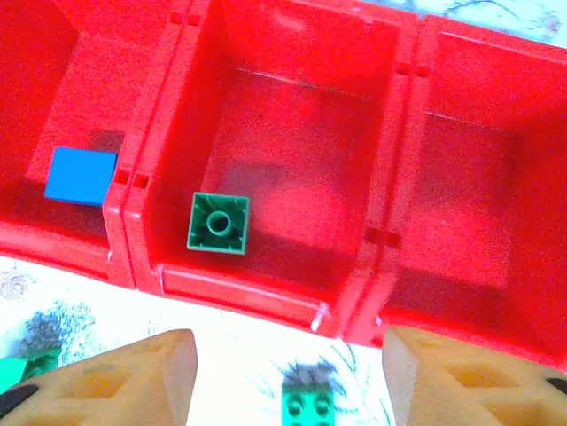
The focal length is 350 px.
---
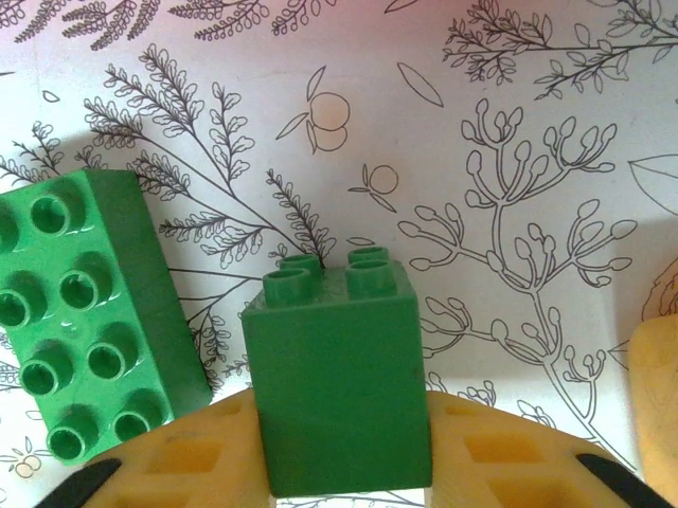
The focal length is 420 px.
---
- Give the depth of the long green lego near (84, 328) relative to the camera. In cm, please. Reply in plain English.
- The camera depth at the long green lego near (84, 328) is 8.9 centimetres.
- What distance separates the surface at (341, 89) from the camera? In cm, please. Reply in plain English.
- The range from the camera to the surface at (341, 89) is 9.6 centimetres.
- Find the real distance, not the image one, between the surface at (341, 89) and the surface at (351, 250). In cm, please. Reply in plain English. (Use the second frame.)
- The straight-line distance between the surface at (341, 89) and the surface at (351, 250) is 3.8 centimetres.
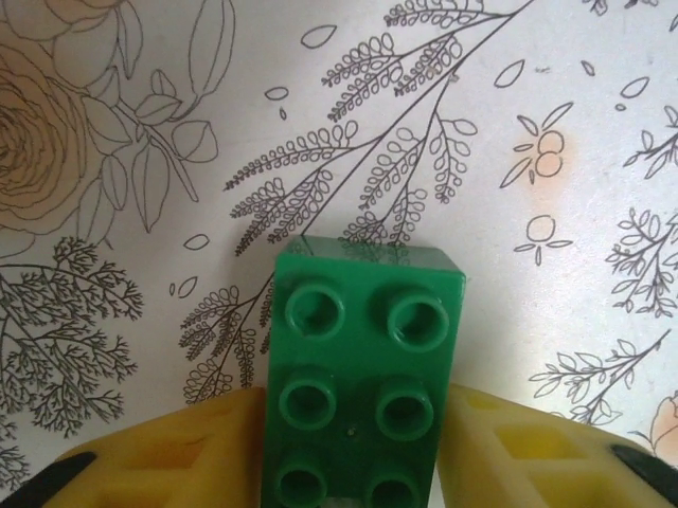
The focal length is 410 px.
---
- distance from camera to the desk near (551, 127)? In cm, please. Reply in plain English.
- The camera is separated from the desk near (551, 127) by 7.9 centimetres.
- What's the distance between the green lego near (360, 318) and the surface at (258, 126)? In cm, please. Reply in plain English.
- From the green lego near (360, 318) to the surface at (258, 126) it is 4.3 centimetres.
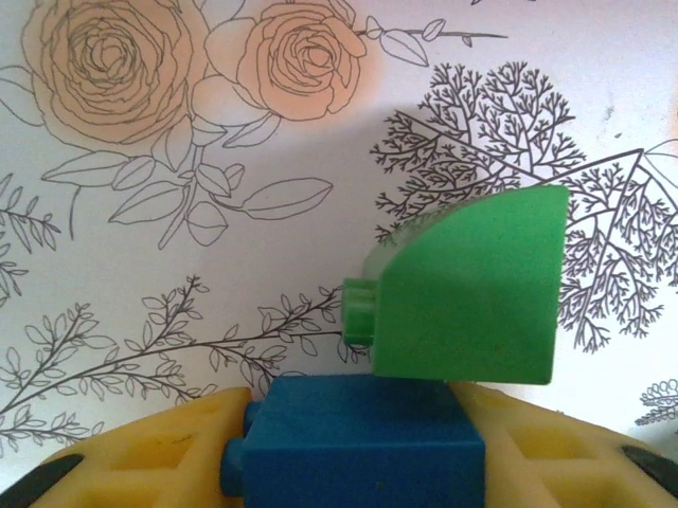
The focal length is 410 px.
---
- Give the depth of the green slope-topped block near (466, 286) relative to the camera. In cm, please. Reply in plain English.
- In camera coordinates, the green slope-topped block near (466, 286) has a depth of 6.3 centimetres.
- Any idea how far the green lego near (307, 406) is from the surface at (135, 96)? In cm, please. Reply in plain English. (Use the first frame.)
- The direct distance between the green lego near (307, 406) and the surface at (135, 96) works out to 23.8 centimetres.
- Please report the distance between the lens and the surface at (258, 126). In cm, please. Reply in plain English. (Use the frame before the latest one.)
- The surface at (258, 126) lies at roughly 8.2 centimetres from the camera.
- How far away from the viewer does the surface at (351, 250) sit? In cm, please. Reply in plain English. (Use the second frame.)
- Looking through the camera, the surface at (351, 250) is about 10.3 centimetres away.
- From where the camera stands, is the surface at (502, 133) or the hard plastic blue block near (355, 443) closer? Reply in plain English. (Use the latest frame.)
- In the comparison between the surface at (502, 133) and the hard plastic blue block near (355, 443), the closer to the camera is the hard plastic blue block near (355, 443).
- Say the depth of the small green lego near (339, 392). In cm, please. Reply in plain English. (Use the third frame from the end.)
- The small green lego near (339, 392) is at a depth of 7.6 centimetres.
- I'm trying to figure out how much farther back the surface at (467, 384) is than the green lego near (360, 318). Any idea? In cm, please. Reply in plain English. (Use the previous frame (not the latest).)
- The surface at (467, 384) is farther from the camera than the green lego near (360, 318) by 2.2 centimetres.
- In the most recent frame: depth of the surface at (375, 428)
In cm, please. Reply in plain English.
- From the lens, the surface at (375, 428) is about 7.0 centimetres away.
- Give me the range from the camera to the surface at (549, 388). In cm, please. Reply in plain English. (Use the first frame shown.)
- The z-distance from the camera to the surface at (549, 388) is 6.0 centimetres.
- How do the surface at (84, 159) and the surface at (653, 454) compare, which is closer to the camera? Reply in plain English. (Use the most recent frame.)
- Between the surface at (84, 159) and the surface at (653, 454), the lens is nearest to the surface at (653, 454).
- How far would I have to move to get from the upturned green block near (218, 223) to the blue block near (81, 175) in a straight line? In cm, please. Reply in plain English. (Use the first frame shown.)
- The direct distance between the upturned green block near (218, 223) and the blue block near (81, 175) works out to 9.0 centimetres.
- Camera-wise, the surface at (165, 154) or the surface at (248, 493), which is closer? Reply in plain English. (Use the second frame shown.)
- Looking at the surface at (165, 154) and the surface at (248, 493), what sits nearer the lens is the surface at (248, 493).
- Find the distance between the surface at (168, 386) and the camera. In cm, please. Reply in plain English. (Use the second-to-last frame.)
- The camera depth at the surface at (168, 386) is 9.5 centimetres.
